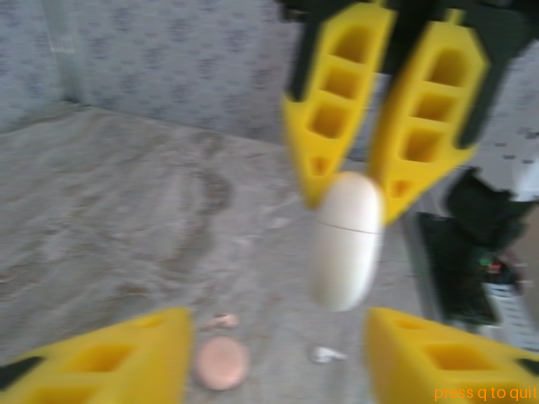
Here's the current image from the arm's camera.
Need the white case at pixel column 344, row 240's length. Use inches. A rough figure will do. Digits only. 2
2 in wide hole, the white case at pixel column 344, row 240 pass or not yes
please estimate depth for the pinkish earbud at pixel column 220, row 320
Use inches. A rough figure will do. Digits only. 14
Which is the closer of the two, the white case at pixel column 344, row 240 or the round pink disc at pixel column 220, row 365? white case
